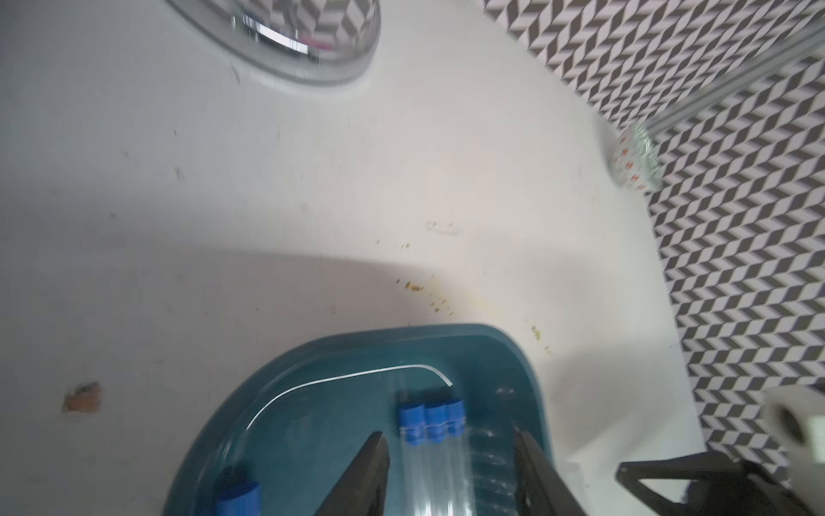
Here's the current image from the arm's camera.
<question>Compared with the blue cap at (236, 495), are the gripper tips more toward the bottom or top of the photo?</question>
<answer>Top.</answer>
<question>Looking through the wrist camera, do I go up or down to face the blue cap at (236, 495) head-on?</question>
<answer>Down.</answer>
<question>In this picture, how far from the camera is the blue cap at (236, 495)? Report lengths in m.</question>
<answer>0.122m.</answer>
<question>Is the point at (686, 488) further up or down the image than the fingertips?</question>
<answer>Down.</answer>
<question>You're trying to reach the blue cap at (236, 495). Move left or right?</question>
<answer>Left.</answer>
